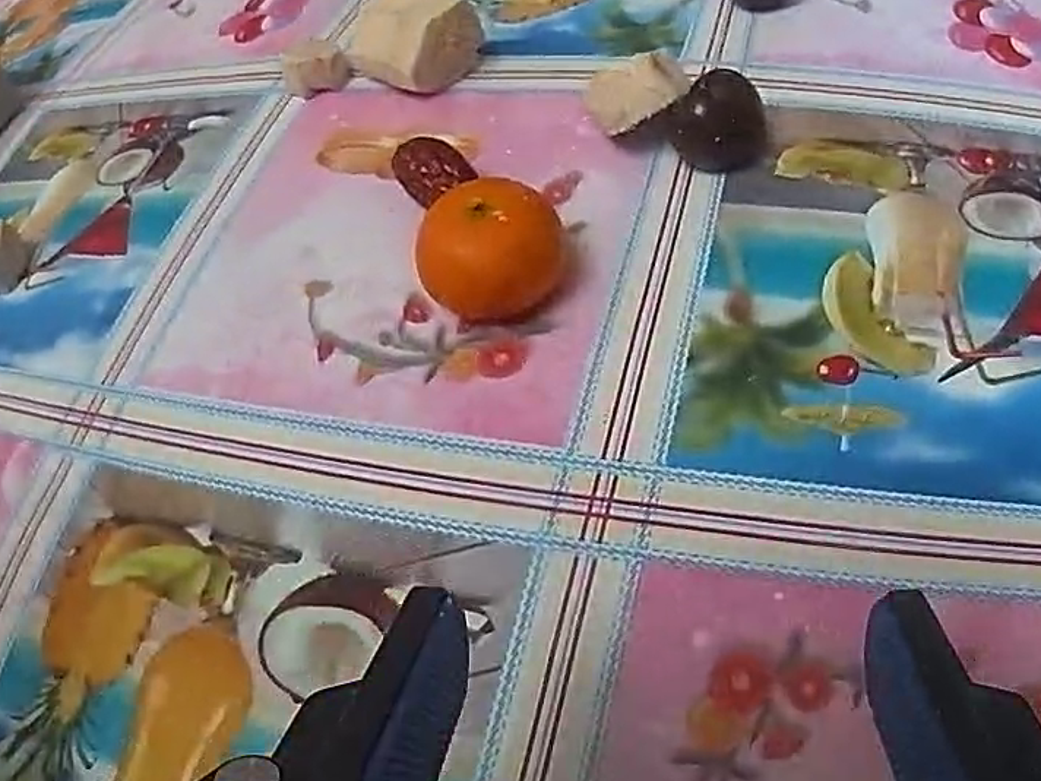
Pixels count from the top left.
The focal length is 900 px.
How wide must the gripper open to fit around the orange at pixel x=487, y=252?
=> 36 millimeters
